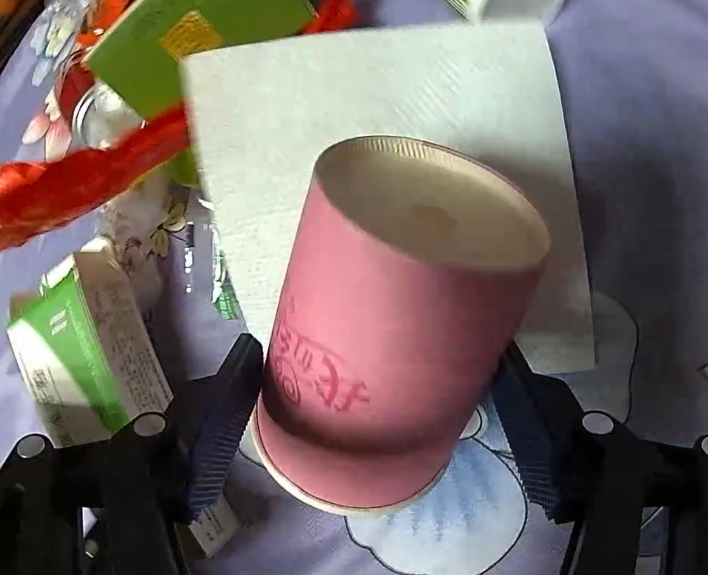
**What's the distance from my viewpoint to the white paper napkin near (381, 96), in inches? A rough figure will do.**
6

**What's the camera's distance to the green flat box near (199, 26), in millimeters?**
151

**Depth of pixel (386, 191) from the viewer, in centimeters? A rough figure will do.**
9

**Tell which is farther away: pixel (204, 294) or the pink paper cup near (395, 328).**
pixel (204, 294)

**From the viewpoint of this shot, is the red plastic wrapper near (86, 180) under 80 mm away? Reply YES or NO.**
NO

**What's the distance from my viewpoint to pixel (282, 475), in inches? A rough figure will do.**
5

